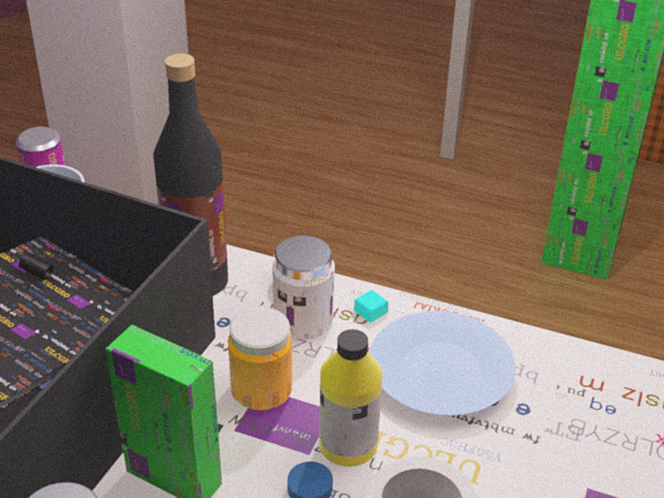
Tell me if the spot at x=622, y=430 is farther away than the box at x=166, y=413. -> Yep.
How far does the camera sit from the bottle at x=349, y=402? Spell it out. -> Thirty-eight inches.
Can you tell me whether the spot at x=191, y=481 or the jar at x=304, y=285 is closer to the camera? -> The spot at x=191, y=481.
